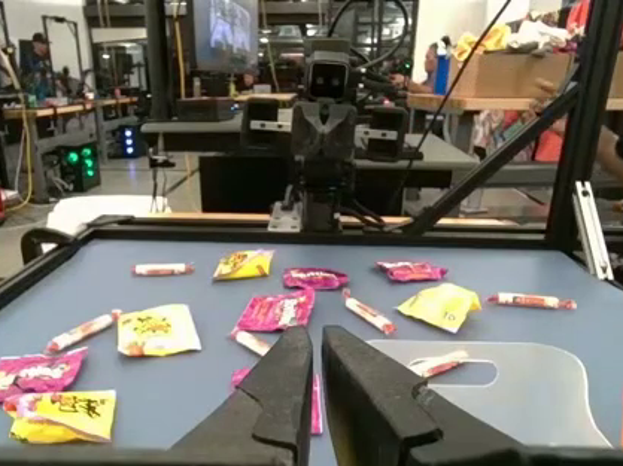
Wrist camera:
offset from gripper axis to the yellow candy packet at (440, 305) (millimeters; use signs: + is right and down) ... (166, 150)
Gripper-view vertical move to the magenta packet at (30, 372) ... down
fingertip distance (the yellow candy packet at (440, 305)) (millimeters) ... 430
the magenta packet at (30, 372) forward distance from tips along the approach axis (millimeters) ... 254
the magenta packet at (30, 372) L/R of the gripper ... left
